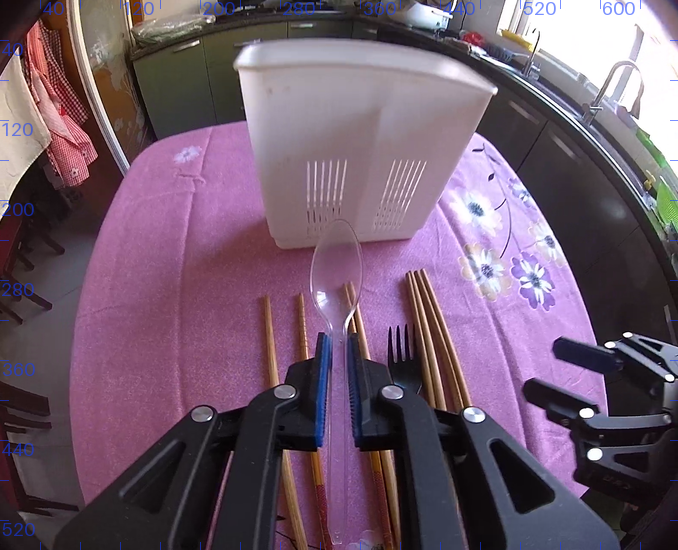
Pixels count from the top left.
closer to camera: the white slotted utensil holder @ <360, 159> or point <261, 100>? point <261, 100>
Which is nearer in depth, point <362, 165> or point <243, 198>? point <362, 165>
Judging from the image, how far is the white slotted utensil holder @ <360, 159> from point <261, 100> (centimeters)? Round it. 7 cm
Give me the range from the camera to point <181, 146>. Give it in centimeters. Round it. 30 cm
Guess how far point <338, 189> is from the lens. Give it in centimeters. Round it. 17 cm
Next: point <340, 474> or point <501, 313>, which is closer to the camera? point <340, 474>
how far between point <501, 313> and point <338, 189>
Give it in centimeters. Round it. 19 cm
